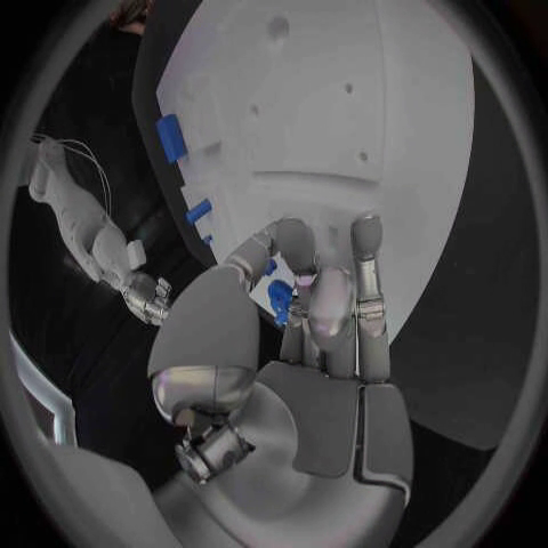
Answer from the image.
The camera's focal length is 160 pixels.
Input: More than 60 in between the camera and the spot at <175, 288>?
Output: nope
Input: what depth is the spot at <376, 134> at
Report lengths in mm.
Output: The camera is separated from the spot at <376, 134> by 64 mm.
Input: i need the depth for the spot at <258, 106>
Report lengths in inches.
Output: From the viewpoint of this photo, the spot at <258, 106> is 3.7 in away.
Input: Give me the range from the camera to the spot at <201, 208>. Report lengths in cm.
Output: The depth of the spot at <201, 208> is 19.6 cm.
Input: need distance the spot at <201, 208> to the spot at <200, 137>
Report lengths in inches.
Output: The distance separating the spot at <201, 208> and the spot at <200, 137> is roughly 3.3 in.
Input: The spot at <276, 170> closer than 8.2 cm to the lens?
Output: nope
